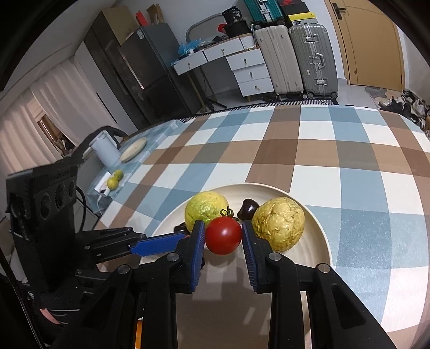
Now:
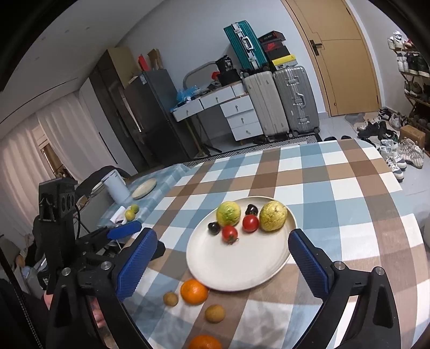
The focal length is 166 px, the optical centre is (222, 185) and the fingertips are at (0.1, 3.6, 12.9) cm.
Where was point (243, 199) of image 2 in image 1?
[237, 186]
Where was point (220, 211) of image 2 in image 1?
[190, 213]
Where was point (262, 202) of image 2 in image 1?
[267, 197]
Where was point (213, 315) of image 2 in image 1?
out of view
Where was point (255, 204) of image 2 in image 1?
[256, 198]
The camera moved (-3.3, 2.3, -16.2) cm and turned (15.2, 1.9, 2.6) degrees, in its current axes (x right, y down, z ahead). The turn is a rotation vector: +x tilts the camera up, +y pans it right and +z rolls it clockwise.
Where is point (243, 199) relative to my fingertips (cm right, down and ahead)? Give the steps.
Same point in image 1: (237, 186)
Lens distortion: small
With the camera's turn undone = (237, 186) rotated by (-15.2, -1.9, -2.6) degrees = (233, 231)
Disparity in y = 231 - 199 = 32 px
Pixels from centre = 231 - 185 = 46 px
Depth = (focal length * move down - pixels from centre * move ahead) / disparity = (166 * 2.3 - 46 * (-16.2)) / 32 = (381.8 - (-745.2)) / 32 = 1127 / 32 = 35.2 cm
Right of the camera = (x - centre x) * depth / focal length = (243 - 222) * 35.2 / 166 = 4.5 cm
Down from the camera = (y - centre y) * depth / focal length = (199 - 185) * 35.2 / 166 = 3.0 cm
Offset = (right, down, depth) - fingertips = (4.5, 3.0, 35.2) - (0.1, 3.6, 12.9) = (4.4, -0.6, 22.3) cm
Between the fingers? no
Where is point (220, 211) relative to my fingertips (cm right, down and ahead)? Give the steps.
Same point in image 1: (190, 213)
Lens distortion: small
With the camera's turn undone = (190, 213) rotated by (-15.2, -1.9, -2.6) degrees = (184, 264)
Disparity in y = 264 - 211 = 53 px
Pixels from centre = 264 - 185 = 79 px
Depth = (focal length * move down - pixels from centre * move ahead) / disparity = (166 * 2.3 - 79 * (-16.2)) / 53 = (381.8 - (-1279.8)) / 53 = 1661.6 / 53 = 31.4 cm
Right of the camera = (x - centre x) * depth / focal length = (220 - 222) * 31.4 / 166 = -0.4 cm
Down from the camera = (y - centre y) * depth / focal length = (211 - 185) * 31.4 / 166 = 4.9 cm
Offset = (right, down, depth) - fingertips = (-0.4, 4.9, 31.4) - (0.1, 3.6, 12.9) = (-0.5, 1.3, 18.5) cm
Between the fingers? no
